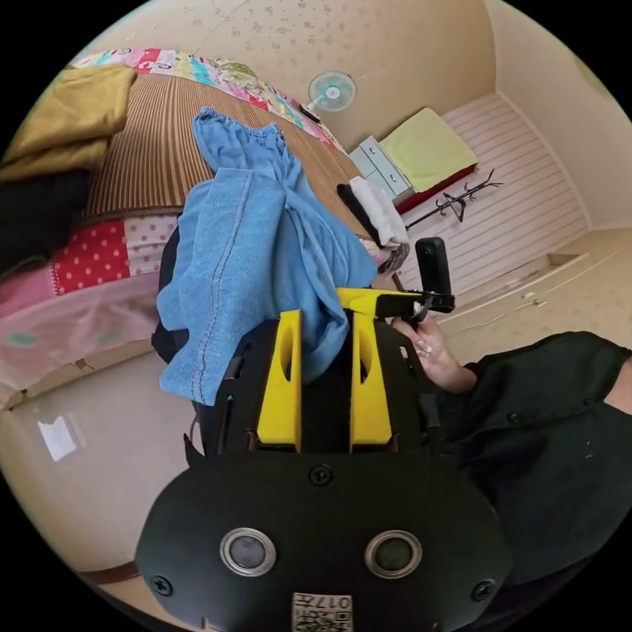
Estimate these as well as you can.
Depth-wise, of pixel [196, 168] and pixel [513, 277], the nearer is pixel [196, 168].
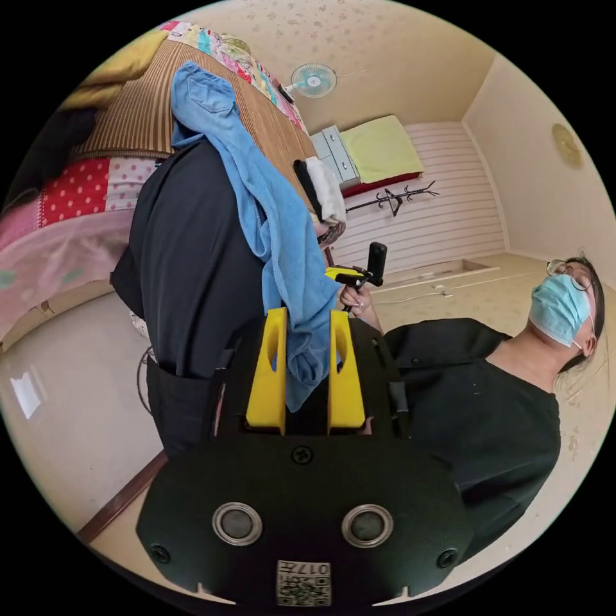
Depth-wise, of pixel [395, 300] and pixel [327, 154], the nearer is pixel [395, 300].
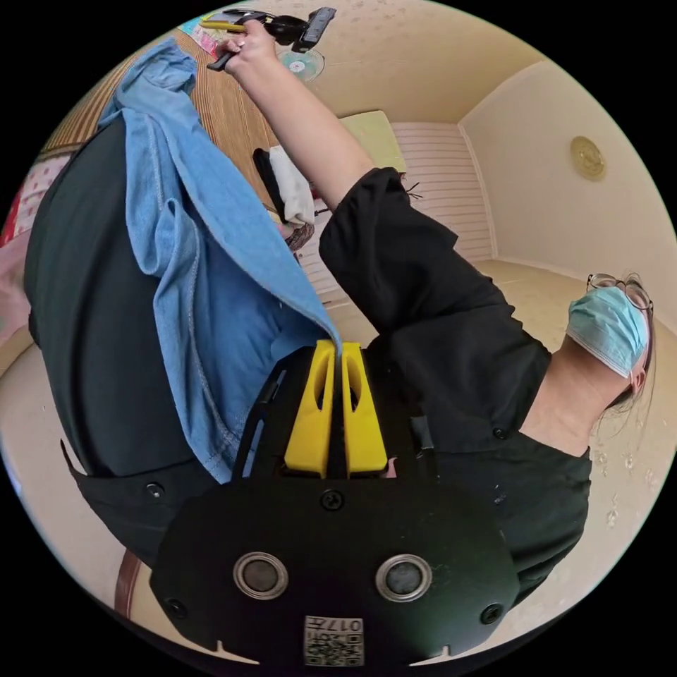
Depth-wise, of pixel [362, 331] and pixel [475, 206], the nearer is pixel [362, 331].
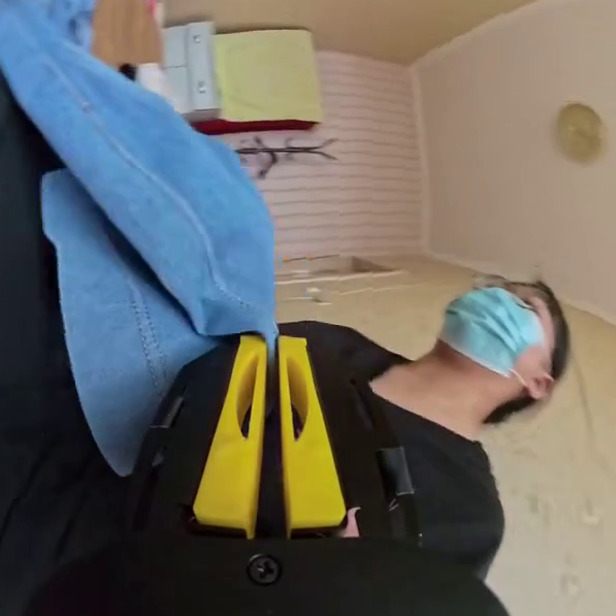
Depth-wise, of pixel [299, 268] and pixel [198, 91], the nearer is pixel [198, 91].
